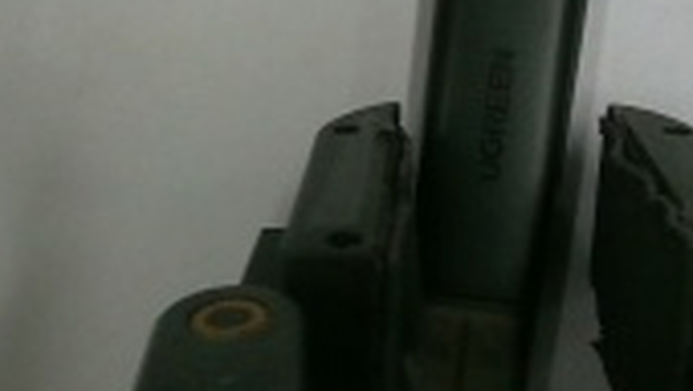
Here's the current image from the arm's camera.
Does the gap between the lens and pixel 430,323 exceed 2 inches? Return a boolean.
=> True
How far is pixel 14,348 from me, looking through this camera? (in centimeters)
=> 12.1 centimeters
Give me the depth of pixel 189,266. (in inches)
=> 4.6 inches
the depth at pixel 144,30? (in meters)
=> 0.119 meters
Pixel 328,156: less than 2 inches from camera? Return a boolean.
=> False
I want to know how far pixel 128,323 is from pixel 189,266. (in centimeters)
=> 1.1 centimeters
